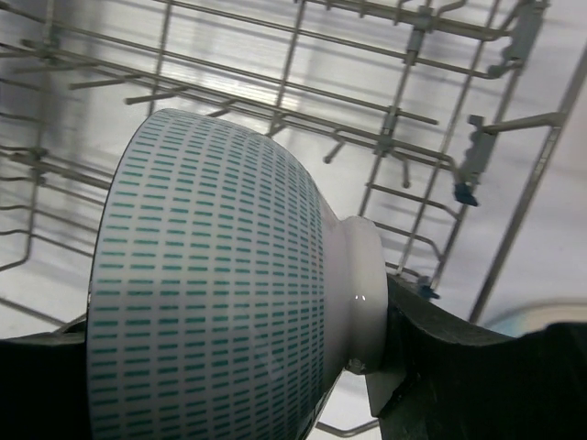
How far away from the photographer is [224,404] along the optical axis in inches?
2.56

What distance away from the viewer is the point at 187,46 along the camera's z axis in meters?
0.325

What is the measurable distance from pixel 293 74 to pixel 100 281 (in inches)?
11.37

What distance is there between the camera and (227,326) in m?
0.065

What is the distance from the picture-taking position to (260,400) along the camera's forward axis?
0.069 metres

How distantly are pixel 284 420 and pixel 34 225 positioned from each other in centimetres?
42.7

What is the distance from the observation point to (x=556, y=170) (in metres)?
0.289

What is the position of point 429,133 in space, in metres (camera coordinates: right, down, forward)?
(0.108, -0.071, 0.301)

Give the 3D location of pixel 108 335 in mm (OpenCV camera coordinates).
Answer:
(-32, 19, 59)

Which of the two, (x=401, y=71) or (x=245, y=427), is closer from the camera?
(x=245, y=427)

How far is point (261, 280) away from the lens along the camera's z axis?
71 millimetres

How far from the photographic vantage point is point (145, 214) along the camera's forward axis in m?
0.067

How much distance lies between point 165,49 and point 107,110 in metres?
0.082

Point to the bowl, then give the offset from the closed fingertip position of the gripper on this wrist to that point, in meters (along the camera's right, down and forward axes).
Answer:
(211, 275), offset (-0.011, -0.008, -0.083)

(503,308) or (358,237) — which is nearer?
(358,237)

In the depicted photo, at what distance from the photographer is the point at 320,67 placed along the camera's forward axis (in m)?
0.308

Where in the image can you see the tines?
(394, 115)

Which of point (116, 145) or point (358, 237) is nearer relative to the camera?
point (358, 237)
